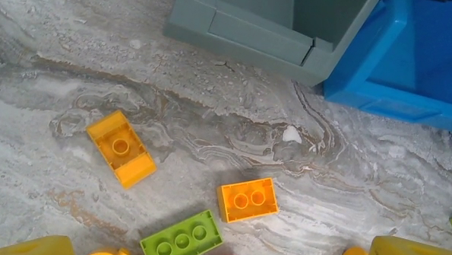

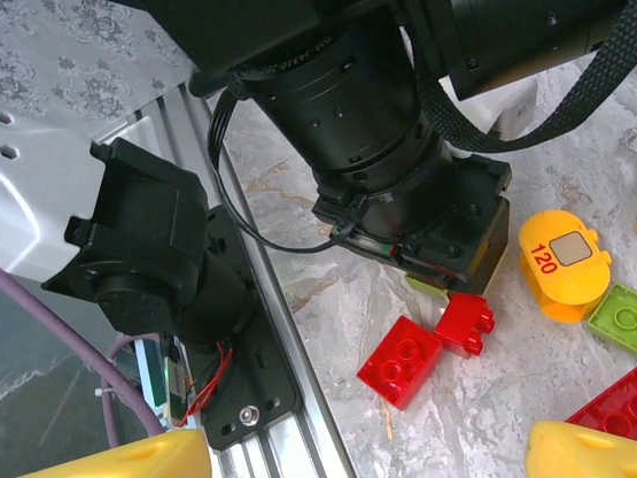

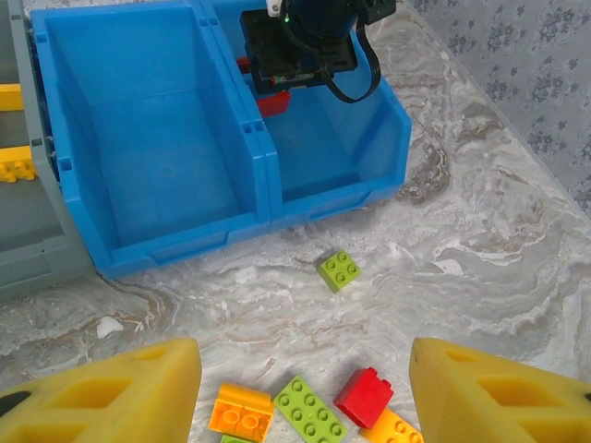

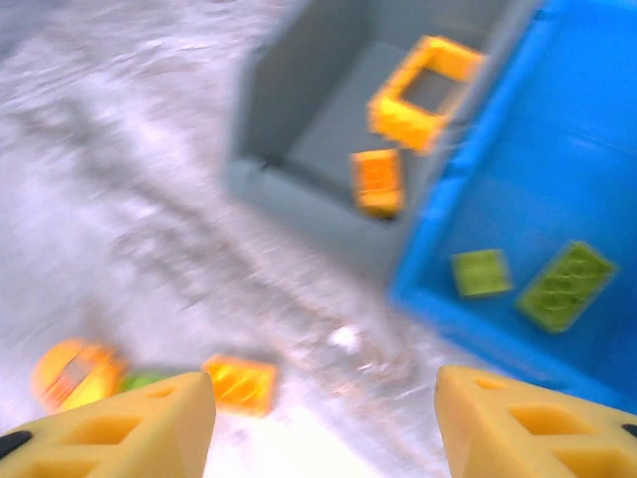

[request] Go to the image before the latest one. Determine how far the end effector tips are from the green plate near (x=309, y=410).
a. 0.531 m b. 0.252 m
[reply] b
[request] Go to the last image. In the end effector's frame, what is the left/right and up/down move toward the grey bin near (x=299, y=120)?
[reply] left 0.018 m and up 0.020 m
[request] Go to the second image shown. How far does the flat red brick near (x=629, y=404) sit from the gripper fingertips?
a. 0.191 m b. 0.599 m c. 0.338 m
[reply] a
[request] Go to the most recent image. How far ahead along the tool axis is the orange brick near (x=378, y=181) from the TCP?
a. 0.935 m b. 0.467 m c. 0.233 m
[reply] c
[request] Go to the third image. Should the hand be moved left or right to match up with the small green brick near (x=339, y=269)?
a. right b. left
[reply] a
